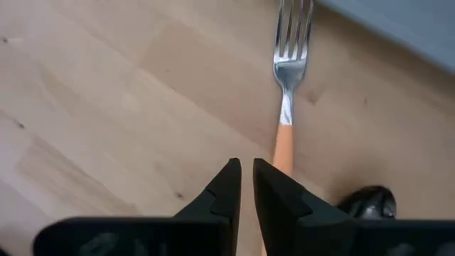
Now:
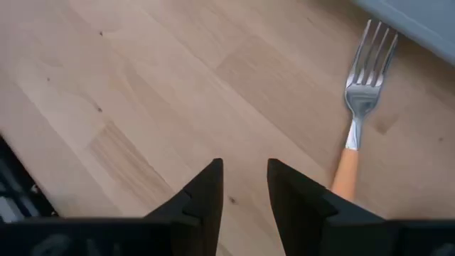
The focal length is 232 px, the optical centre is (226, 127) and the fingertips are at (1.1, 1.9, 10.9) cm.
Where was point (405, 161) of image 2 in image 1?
[337, 127]
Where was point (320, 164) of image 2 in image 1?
[258, 144]
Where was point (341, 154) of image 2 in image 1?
[277, 131]
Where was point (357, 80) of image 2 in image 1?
[284, 53]
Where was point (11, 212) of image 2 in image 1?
out of view
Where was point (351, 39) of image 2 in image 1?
[271, 11]
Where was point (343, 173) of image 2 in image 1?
[281, 150]
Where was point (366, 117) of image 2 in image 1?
[296, 90]
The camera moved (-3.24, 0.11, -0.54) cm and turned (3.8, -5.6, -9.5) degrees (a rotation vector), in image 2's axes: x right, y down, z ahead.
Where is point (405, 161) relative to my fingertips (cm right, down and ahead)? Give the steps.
Same point in image 1: (337, 127)
Lens distortion: small
Corrected for the turn = (337, 127) rotated by (-3.8, 5.6, 9.5) degrees = (364, 164)
Shift in x = 364 − 405 = -41 px
Pixels from centre = 364 − 226 = 138 px
Depth = (focal length × move right − pixels from centre × move ahead) / shift = (232 × (-3.24) − 138 × (-0.54)) / (-41) = (-751.68 − (-74.52)) / (-41) = -677.16 / (-41) = 16.5 cm
Right of the camera ≈ 12.9 cm
Down from the camera ≈ 2.4 cm
Offset = (right, down, depth) − fingertips = (12.9, 2.4, 16.5) − (1.1, 1.9, 10.9) = (11.8, 0.5, 5.6) cm
Between the fingers? no
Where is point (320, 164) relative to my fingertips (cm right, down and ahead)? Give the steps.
Same point in image 1: (258, 144)
Lens distortion: small
Corrected for the turn = (258, 144) rotated by (-3.8, 5.6, 9.5) degrees = (277, 167)
Shift in x = 277 − 320 = -43 px
Pixels from centre = 277 − 226 = 51 px
Depth = (focal length × move right − pixels from centre × move ahead) / shift = (232 × (-3.24) − 51 × (-0.54)) / (-43) = (-751.68 − (-27.54)) / (-43) = -724.14 / (-43) = 16.8 cm
Right of the camera = (x − centre x) × depth / focal length = (320 − 226) × 16.8 / 232 = 6.8 cm
Down from the camera = (y − centre y) × depth / focal length = (164 − 127) × 16.8 / 232 = 2.7 cm
Offset = (right, down, depth) − fingertips = (6.8, 2.7, 16.8) − (1.1, 1.9, 10.9) = (5.7, 0.8, 5.9) cm
Between the fingers? no
